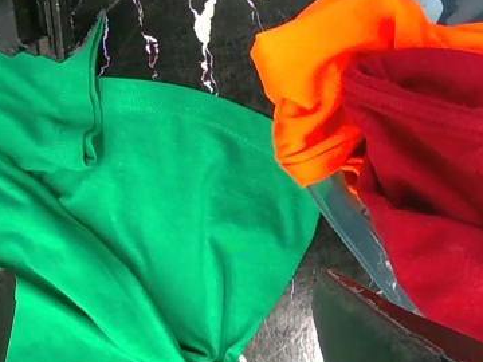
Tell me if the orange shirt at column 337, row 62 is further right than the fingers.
yes

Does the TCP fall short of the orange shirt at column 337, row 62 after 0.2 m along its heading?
no

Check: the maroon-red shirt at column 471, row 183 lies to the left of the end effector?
no

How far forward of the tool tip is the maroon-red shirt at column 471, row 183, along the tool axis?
6.5 cm

